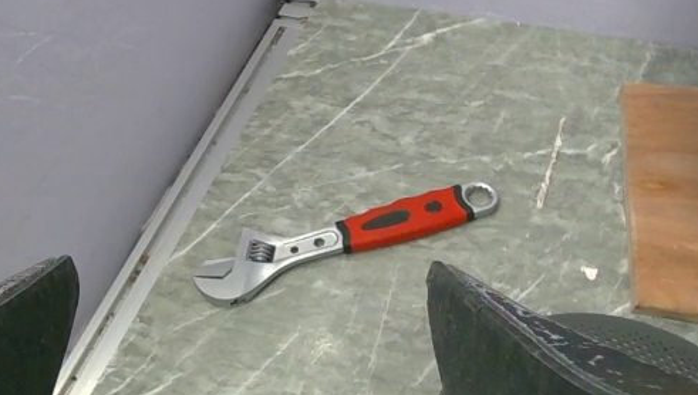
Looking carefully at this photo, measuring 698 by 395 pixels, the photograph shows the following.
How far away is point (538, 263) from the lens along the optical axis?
492mm

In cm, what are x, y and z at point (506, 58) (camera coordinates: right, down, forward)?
(15.2, -13.6, 62.4)

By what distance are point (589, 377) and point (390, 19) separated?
2.055ft

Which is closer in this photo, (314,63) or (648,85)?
(648,85)

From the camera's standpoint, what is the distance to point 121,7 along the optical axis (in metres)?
0.472

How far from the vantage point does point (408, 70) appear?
2.050 feet

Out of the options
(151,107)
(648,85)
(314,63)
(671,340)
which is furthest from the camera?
(314,63)

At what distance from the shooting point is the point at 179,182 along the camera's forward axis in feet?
1.920

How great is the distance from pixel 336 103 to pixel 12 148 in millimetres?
306

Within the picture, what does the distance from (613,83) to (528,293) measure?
0.784 ft

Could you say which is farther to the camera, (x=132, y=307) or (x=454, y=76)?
(x=454, y=76)

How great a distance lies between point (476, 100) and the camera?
59.5 cm

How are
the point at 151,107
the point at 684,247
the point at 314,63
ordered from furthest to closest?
the point at 314,63 → the point at 151,107 → the point at 684,247

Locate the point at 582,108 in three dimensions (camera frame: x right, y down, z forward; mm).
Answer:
(207, -80, 580)

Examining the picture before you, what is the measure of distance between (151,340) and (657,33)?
1.781ft

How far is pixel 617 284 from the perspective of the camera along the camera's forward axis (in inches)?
18.86

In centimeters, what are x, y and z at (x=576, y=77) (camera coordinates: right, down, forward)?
(21.0, -11.3, 60.4)

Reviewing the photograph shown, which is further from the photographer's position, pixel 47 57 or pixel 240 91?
pixel 240 91

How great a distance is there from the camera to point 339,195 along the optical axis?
540mm

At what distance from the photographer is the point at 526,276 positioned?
19.14 inches

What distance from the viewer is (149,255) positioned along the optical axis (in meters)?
0.540

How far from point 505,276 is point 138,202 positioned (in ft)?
1.071

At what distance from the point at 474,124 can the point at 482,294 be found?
0.474 meters
